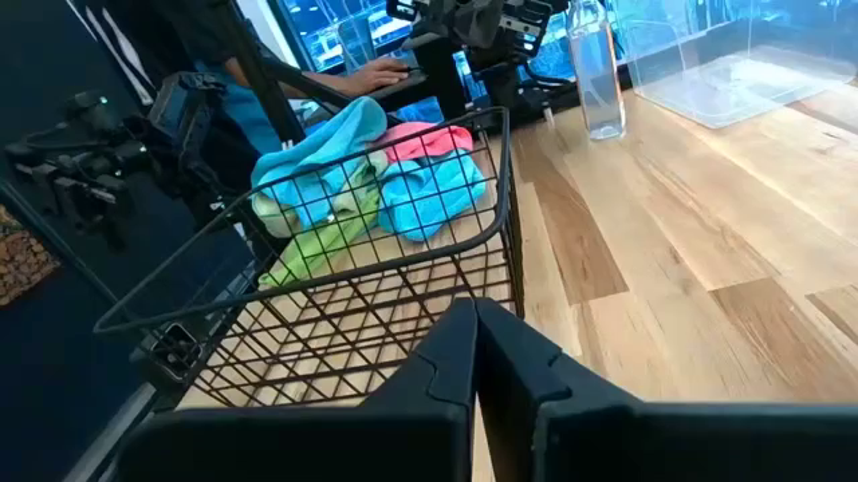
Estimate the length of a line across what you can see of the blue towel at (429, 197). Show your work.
True span ≈ 12.1 cm
Edge pixels: (386, 206), (484, 186)
Span in pixels = sqrt((484 - 386)^2 + (206 - 186)^2) = 100 px
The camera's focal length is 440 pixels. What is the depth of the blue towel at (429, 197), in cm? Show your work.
Distance from the camera = focal length * true span / span in pixels = 440 * 12.1 / 100 = 53.2 cm
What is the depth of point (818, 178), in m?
0.34
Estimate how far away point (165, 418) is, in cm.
3.5
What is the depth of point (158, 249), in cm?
231.9
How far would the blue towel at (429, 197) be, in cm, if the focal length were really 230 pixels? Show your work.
Distance from the camera = focal length * true span / span in pixels = 230 * 12.1 / 100 = 27.8 cm
